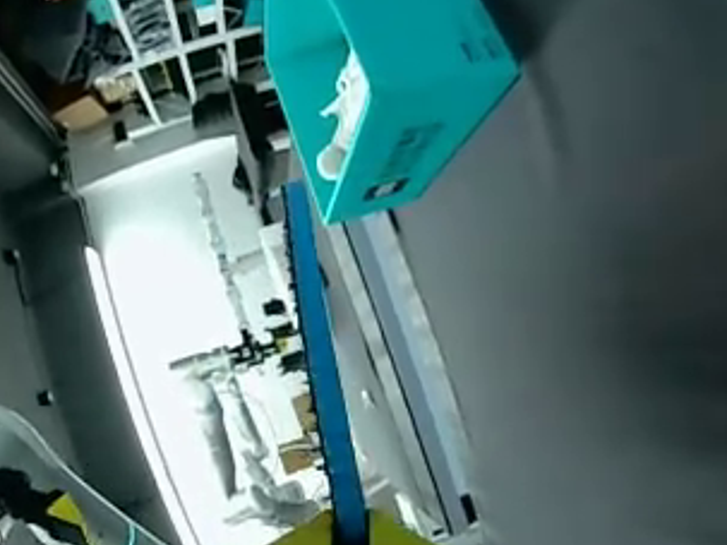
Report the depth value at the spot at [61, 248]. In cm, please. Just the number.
442.7
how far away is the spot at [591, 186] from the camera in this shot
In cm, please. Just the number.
35.7
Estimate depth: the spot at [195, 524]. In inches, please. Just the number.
166.9
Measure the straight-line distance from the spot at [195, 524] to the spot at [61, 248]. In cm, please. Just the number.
305.9
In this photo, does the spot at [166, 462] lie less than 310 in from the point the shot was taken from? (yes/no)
Yes
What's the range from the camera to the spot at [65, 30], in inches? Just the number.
104.0
